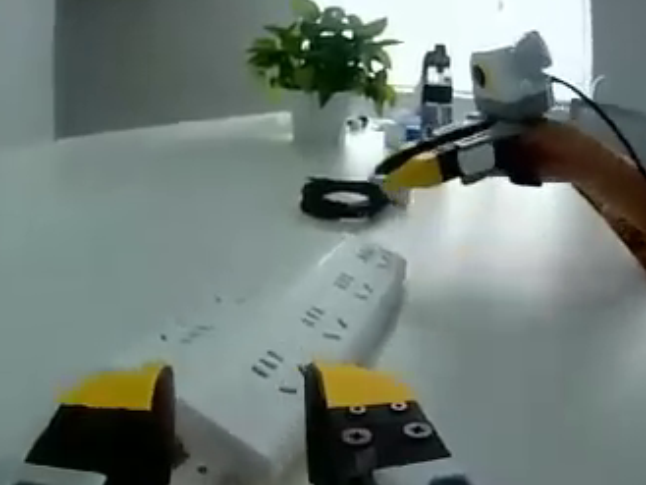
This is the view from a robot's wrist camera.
<question>how about pixel (499, 379), is it farther than 40 cm from the camera
Return a boolean.</question>
<answer>false</answer>
<question>Depth of pixel (503, 450) from the viewer? A rough figure will do.</question>
<answer>16 cm</answer>
<question>How far into the scene is pixel (177, 38), counting from the camera? A rough figure will do.</question>
<answer>254 cm</answer>
<question>is pixel (572, 297) closer than 10 cm to the camera
Return a boolean.</question>
<answer>false</answer>
<question>If you measured straight from pixel (499, 379) to pixel (271, 456) with a ruler, what would you get? A rough figure will do.</question>
<answer>14 cm</answer>
<question>Checking: how far is pixel (499, 301) from my camera right now? A rough figure will do.</question>
<answer>29 cm</answer>
<question>distance from camera to pixel (271, 456)? A rough figure will do.</question>
<answer>13 cm</answer>
